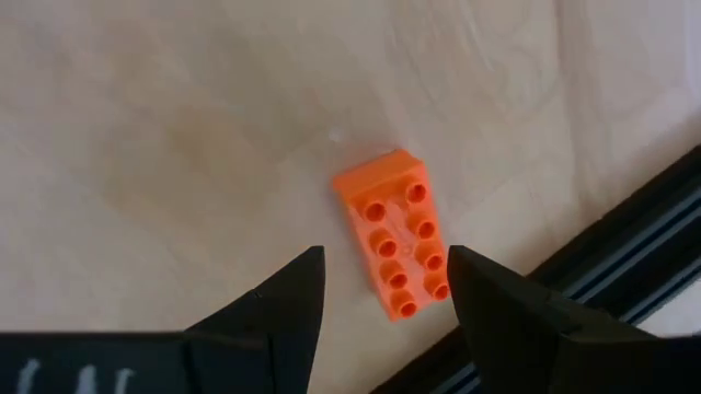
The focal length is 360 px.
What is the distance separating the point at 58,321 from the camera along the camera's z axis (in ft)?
0.410

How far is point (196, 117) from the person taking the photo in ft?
0.377

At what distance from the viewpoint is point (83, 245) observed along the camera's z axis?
4.67 inches

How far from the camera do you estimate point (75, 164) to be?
10.9cm

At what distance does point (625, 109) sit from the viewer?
0.564ft

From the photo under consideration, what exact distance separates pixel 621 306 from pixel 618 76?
0.133 metres

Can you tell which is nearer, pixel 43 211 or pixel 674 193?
pixel 43 211

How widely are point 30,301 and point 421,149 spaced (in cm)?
15.2

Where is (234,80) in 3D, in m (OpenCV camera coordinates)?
(-0.038, -0.038, 0.114)

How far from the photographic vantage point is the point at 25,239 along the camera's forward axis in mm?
112

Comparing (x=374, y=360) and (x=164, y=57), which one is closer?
(x=164, y=57)

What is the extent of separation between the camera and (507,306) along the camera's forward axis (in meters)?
0.071

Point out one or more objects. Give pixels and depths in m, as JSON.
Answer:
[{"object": "orange block", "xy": [397, 246], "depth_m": 0.136}, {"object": "black frame rail", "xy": [613, 296], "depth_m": 0.202}]

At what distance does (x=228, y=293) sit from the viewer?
0.466 feet

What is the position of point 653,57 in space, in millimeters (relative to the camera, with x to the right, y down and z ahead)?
(142, -67, 165)

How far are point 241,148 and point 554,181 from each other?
0.149 m

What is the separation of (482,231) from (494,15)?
0.311 ft

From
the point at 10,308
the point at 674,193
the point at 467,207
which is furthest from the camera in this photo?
the point at 674,193
